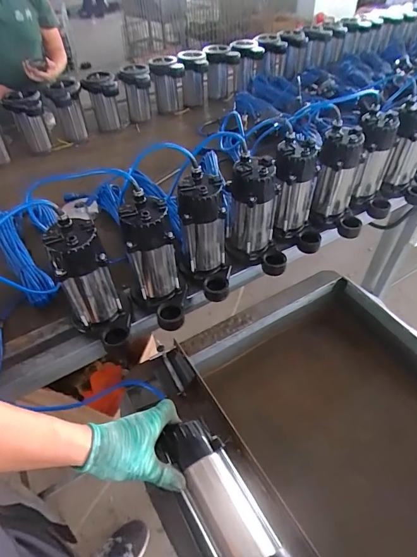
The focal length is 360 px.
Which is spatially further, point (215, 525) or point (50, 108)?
point (50, 108)

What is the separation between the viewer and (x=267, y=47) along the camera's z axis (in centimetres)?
156.7

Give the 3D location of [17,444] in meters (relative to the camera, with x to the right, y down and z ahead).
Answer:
(-0.211, 0.183, 0.398)

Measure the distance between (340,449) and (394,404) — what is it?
14.4 cm

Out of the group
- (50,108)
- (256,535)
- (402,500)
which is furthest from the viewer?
(50,108)

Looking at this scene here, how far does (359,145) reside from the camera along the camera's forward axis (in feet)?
2.691

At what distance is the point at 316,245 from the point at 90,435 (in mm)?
661

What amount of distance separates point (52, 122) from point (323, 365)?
1.416 metres

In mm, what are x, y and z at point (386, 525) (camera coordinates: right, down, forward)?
(336, 466, 682)

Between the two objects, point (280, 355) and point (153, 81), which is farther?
point (153, 81)

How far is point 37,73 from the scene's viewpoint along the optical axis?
4.776ft

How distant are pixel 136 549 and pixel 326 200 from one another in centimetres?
117.4

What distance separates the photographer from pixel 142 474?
0.458 meters

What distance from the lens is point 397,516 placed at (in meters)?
0.683

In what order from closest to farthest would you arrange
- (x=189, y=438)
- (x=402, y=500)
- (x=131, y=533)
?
(x=189, y=438) → (x=402, y=500) → (x=131, y=533)

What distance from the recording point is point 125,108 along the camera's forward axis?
153.0cm

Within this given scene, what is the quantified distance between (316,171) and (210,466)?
0.642m

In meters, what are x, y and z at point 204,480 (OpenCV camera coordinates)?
(-0.005, 0.269, 0.483)

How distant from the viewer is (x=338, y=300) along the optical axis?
0.848m

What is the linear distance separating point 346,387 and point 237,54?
1.365m

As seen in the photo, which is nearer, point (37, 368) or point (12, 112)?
point (37, 368)

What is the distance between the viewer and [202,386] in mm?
666

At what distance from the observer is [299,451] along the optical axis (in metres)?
0.742
